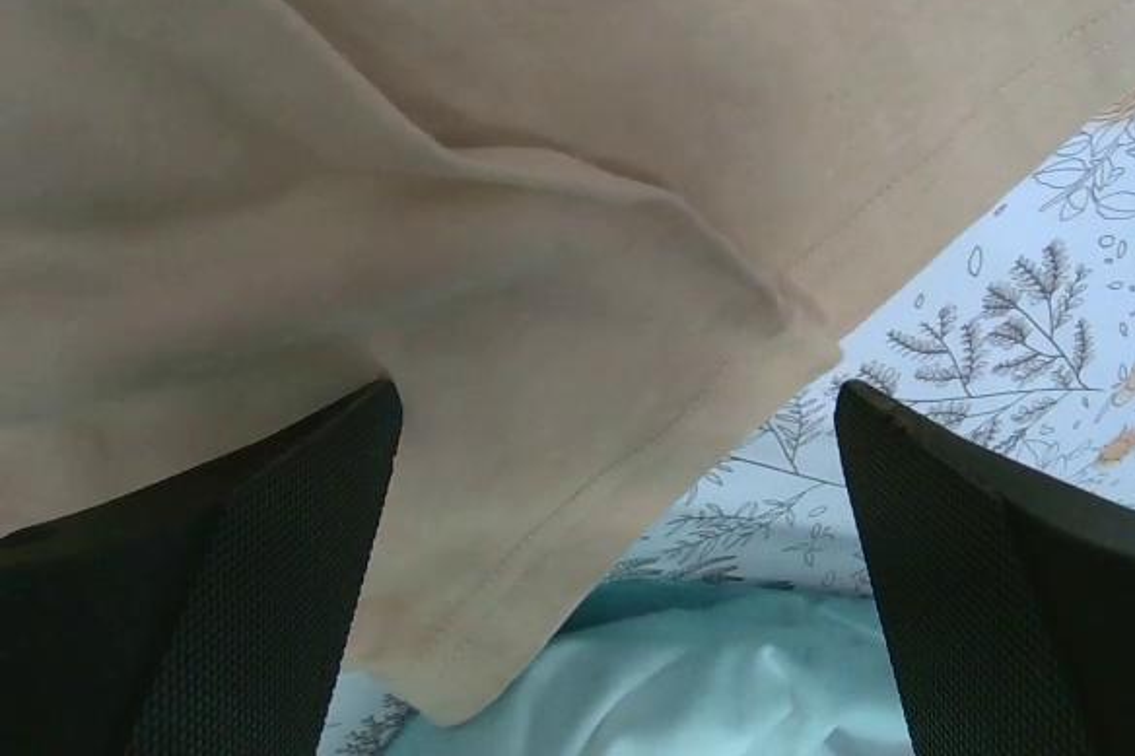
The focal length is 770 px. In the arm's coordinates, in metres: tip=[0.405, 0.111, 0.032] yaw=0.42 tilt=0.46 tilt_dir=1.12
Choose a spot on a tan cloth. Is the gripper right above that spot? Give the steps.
Tan cloth: at (481, 113)
Where the gripper would land: (591, 353)
Error right in the picture ≈ -0.017 m
Error up in the picture ≈ 0.053 m
Picture right, in the arm's axes = (cos(yaw), sin(yaw)) = (cos(0.42), sin(0.42)) = (0.913, 0.408)
Picture up, in the arm's axes = (-sin(yaw), cos(yaw)) = (-0.408, 0.913)
Move = error right * picture right + error up * picture up = -0.017 * (0.913, 0.408) + 0.053 * (-0.408, 0.913) = (-0.037, 0.041) m
Target = tip + move = (0.405, 0.111) + (-0.037, 0.041) = (0.368, 0.152) m
Distance to move = sqrt((-0.037)^2 + 0.041^2) = 0.055 m
Lined up (within 0.02 m)? 0.055 >= 0.02, so no
